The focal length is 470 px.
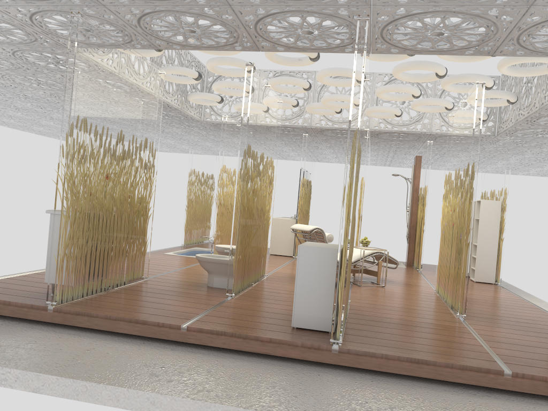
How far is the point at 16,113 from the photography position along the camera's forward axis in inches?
463

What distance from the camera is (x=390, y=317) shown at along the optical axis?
4924mm

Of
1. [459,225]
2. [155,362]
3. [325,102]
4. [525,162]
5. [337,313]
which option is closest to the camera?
[155,362]

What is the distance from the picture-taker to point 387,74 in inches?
389

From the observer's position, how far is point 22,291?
4.69 m

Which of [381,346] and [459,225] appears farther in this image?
[459,225]

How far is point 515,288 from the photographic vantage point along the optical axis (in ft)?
30.6

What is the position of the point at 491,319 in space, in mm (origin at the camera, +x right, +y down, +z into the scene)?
(2414, 1265, 5279)

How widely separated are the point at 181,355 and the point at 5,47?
15.9 ft

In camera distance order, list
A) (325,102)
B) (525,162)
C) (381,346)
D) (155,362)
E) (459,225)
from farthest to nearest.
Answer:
(525,162), (325,102), (459,225), (381,346), (155,362)

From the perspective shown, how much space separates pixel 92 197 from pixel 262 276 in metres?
2.79

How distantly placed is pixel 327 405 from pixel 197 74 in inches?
235

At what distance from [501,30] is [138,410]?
4.25 meters

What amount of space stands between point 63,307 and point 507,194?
7342 millimetres

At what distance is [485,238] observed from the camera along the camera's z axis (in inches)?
331

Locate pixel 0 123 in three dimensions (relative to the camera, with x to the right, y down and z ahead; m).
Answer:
(-8.01, -2.41, 13.91)

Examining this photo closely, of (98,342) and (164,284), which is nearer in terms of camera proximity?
(98,342)

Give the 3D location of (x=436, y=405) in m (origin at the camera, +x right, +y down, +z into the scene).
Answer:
(1.06, 1.31, 3.11)

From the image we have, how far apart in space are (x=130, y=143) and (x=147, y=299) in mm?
1719

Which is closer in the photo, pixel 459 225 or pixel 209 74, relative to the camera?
pixel 459 225

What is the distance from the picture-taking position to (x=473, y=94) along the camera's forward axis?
5.33 meters

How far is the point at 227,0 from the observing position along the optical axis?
4.11 meters

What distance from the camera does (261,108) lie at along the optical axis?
5.75 metres
